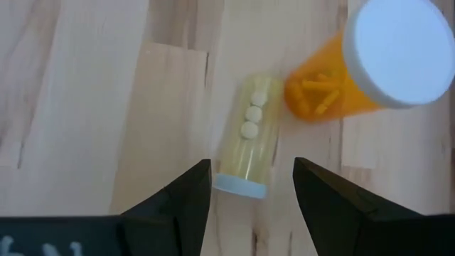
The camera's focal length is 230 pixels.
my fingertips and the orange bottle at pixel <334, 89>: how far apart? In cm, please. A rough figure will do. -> 5 centimeters
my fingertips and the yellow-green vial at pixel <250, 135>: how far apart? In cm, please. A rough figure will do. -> 3 centimeters
